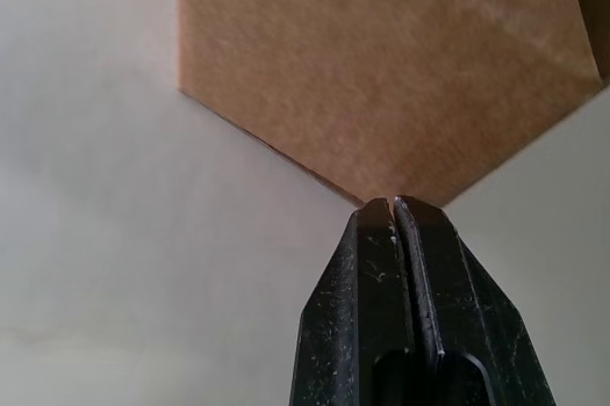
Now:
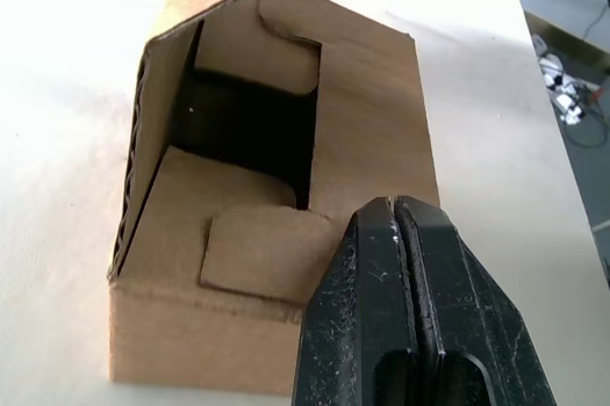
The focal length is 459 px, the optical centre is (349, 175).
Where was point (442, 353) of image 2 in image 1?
on the gripper
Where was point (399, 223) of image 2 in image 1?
on the gripper
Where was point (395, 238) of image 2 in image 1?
on the gripper
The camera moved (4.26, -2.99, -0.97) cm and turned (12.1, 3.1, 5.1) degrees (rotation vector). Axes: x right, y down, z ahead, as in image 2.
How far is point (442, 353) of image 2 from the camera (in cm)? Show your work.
Match in image 1: it moves with the camera, so can't triangulate
Depth by eye ≈ 5.7 cm
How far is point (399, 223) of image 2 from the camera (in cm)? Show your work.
Match in image 1: it moves with the camera, so can't triangulate
Depth by eye ≈ 8.4 cm
